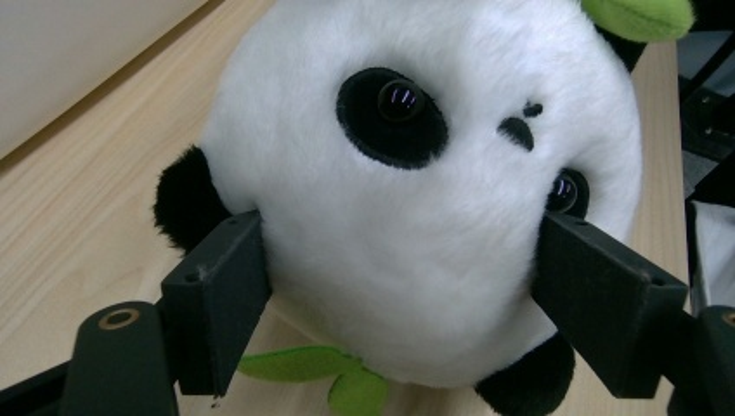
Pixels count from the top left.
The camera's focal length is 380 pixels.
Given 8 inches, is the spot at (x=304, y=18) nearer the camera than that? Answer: Yes
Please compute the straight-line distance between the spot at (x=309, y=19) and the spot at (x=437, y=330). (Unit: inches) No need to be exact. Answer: Roughly 3 inches
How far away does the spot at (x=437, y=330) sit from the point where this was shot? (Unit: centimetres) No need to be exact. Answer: Roughly 8 centimetres
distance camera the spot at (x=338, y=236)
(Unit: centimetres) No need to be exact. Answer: Roughly 8 centimetres
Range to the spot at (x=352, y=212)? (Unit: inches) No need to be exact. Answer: Roughly 3 inches
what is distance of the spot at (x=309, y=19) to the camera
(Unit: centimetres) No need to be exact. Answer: Roughly 8 centimetres
